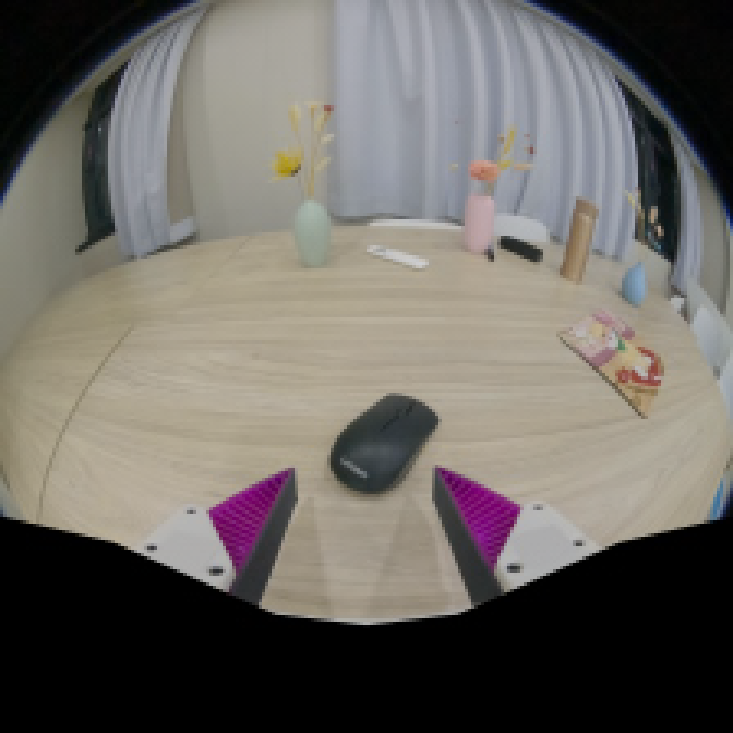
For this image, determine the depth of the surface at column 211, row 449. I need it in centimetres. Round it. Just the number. 24
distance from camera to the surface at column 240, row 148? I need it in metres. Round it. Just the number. 0.86
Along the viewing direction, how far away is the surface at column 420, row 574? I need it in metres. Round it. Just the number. 0.16
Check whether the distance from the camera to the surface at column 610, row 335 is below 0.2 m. no
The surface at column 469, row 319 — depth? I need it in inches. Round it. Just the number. 16
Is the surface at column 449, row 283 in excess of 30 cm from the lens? yes
